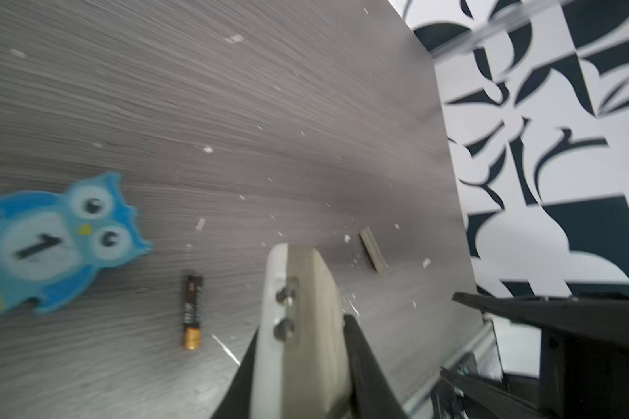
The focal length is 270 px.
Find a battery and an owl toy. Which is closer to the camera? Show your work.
Battery: at (194, 281), depth ≈ 18.7 cm
Owl toy: at (38, 254), depth ≈ 12.7 cm
Depths: 12.7 < 18.7
Closer: owl toy
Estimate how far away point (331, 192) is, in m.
0.33
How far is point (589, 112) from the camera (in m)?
0.60
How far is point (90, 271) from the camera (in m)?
0.14
